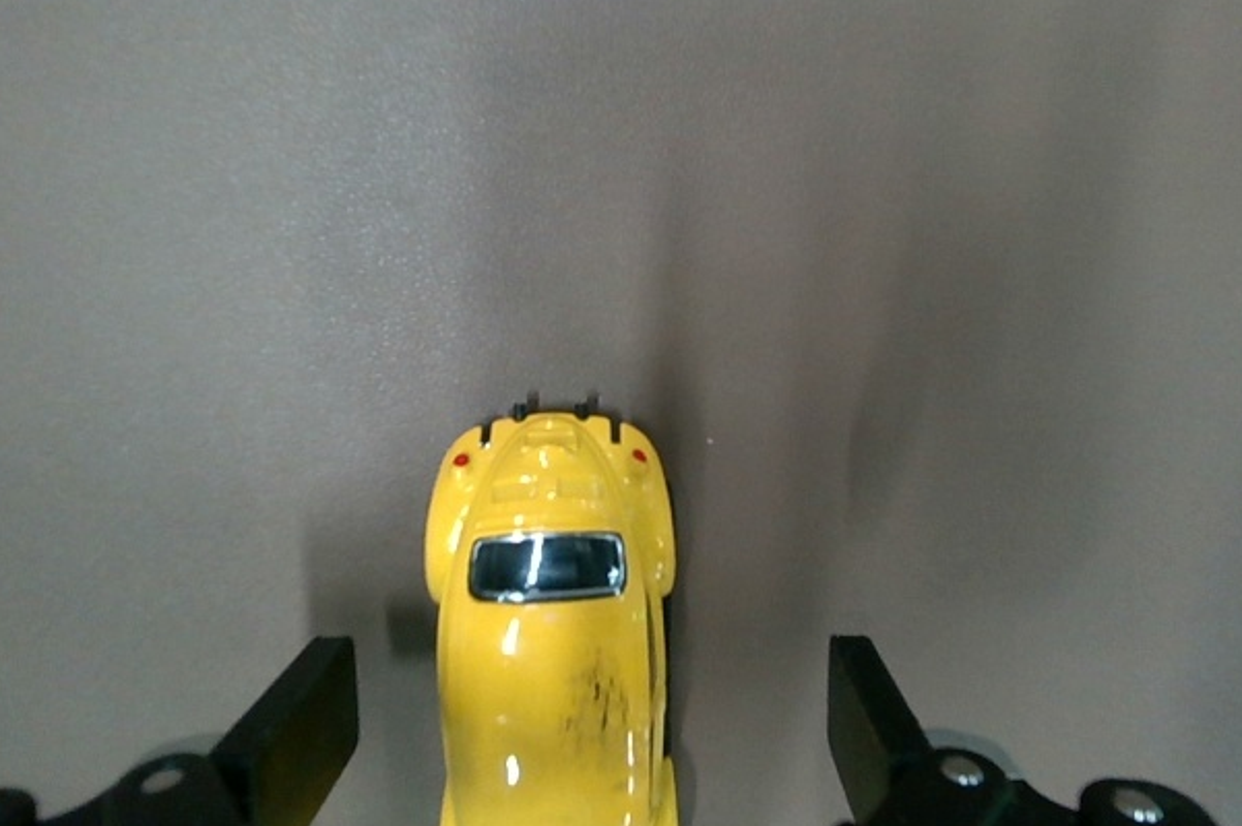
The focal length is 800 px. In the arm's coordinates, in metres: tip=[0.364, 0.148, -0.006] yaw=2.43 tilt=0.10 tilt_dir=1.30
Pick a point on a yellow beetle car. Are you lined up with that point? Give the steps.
Yellow beetle car: at (548, 552)
Where the gripper would land: (594, 652)
Offset right in the image ≈ -0.006 m
Offset up in the image ≈ 0.034 m
Image right, in the arm's axes = (cos(yaw), sin(yaw)) = (cos(2.43), sin(2.43)) = (-0.757, 0.653)
Image up, in the arm's axes = (-sin(yaw), cos(yaw)) = (-0.653, -0.757)
Move = offset right · image right + offset up · image up = -0.006 · (-0.757, 0.653) + 0.034 · (-0.653, -0.757) = (-0.018, -0.030) m
New position = tip + move = (0.364, 0.148) + (-0.018, -0.030) = (0.346, 0.118) m
Length of the move = √((-0.018)² + (-0.030)²) = 0.035 m
Lined up (within 0.02 m)? 0.035 ≥ 0.02, so no
